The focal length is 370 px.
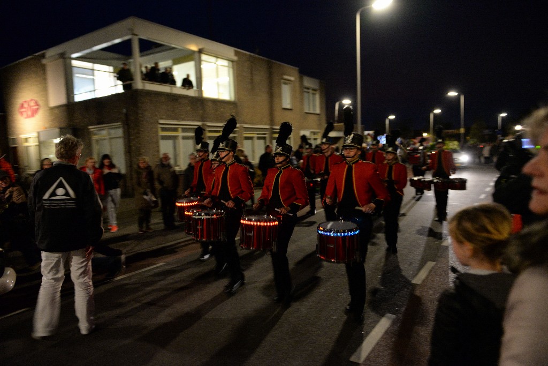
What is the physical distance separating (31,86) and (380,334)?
23.1 m

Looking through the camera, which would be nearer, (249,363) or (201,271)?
(249,363)

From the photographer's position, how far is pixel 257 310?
468 centimetres

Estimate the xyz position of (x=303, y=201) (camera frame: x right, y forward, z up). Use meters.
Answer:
(0.40, 4.97, -0.25)

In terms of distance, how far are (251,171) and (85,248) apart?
8.56 meters

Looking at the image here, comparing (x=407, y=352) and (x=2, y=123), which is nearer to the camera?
(x=407, y=352)

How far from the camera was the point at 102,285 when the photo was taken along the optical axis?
5.74 metres

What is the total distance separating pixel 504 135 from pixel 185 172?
504 inches

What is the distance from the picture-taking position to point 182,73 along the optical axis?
1903 cm

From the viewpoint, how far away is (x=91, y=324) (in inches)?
164

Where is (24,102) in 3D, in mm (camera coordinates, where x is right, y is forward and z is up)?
(-14339, 21391, 4642)

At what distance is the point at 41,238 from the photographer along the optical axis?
3.83m

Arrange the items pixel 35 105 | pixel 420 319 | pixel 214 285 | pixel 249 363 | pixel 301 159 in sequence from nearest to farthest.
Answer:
pixel 249 363, pixel 420 319, pixel 214 285, pixel 301 159, pixel 35 105

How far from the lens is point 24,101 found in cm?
2138

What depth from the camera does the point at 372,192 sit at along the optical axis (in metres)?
4.69

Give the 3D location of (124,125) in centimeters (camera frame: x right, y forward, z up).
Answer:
(-617, 1542, 237)

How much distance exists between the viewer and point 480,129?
213 ft

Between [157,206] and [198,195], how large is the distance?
8.01 feet

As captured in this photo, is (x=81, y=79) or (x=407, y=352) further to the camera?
(x=81, y=79)

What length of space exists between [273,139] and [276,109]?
189 centimetres

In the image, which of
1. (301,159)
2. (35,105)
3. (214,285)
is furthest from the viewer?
(35,105)

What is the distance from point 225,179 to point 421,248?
4.33 metres

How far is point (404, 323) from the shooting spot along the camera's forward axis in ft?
13.8
